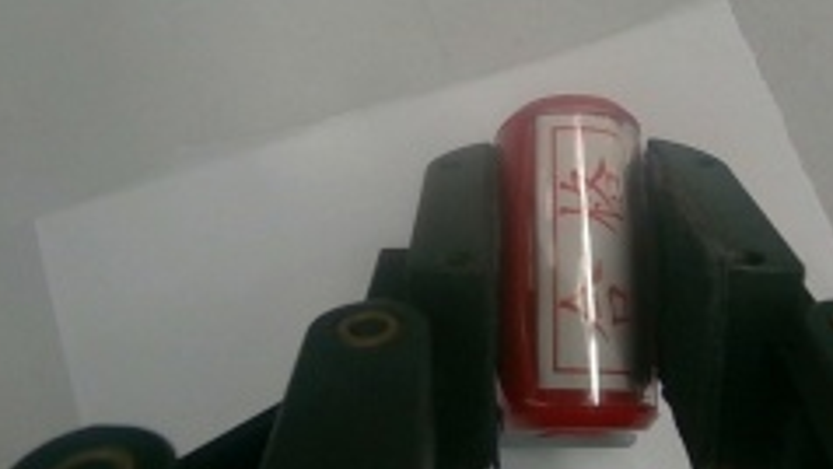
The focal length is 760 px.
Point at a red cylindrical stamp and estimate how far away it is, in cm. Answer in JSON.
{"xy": [579, 390], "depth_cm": 8.4}
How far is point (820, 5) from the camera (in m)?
0.169
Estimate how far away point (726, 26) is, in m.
0.166
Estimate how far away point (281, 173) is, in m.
0.151
